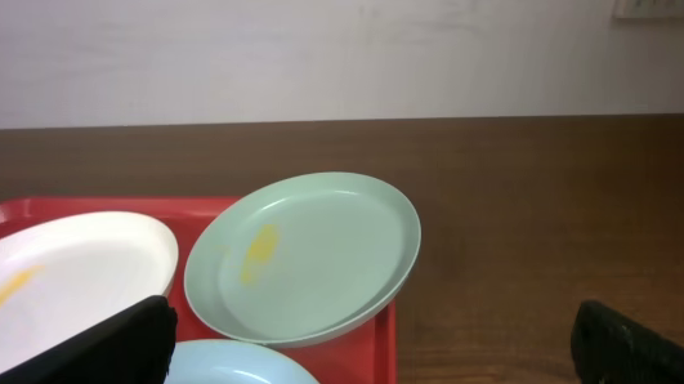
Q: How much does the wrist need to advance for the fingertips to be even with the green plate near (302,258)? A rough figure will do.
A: 8 inches.
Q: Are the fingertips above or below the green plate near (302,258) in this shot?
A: Below.
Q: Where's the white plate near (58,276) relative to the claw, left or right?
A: Left.
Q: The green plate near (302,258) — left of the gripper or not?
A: Yes.
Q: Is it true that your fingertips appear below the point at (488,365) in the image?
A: No.
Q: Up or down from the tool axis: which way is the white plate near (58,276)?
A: Down.
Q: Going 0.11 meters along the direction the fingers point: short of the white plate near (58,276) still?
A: Yes.
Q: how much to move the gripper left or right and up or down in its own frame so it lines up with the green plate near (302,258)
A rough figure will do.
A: 2 inches to the left / 6 inches down.
